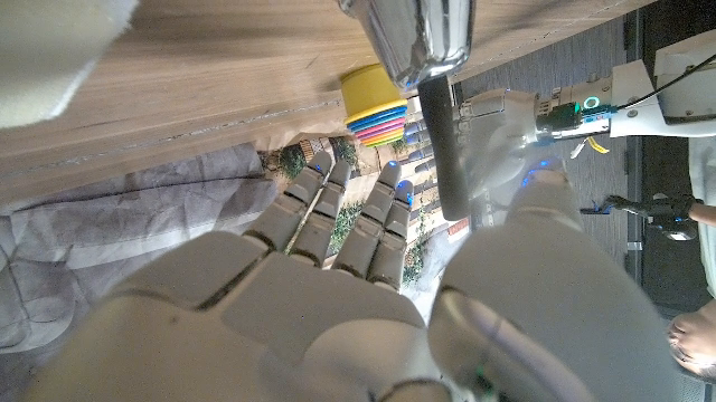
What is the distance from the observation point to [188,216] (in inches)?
21.85

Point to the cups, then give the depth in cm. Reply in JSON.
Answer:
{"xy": [375, 103], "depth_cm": 28.2}

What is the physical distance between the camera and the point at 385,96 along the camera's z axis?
0.928 ft

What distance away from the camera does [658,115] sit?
24.7cm

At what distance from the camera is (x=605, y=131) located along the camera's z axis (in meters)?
0.28

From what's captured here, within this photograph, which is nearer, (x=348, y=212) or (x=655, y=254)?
(x=348, y=212)

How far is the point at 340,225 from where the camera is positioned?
2.448 ft

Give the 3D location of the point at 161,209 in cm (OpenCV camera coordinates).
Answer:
(-42.3, -0.1, 52.3)

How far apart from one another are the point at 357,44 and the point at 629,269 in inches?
88.74

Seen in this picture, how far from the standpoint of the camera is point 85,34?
3.00 inches

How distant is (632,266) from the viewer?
157.0 cm

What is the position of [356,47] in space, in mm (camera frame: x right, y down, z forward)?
(-5, -128, 212)

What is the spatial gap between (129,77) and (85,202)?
0.50 meters

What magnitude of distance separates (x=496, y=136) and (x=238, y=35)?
0.35 meters

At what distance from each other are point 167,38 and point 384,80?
21.3cm

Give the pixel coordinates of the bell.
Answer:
[416, 34]

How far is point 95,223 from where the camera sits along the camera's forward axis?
0.47 meters

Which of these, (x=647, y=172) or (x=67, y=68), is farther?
(x=647, y=172)

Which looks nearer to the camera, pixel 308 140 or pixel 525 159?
pixel 525 159
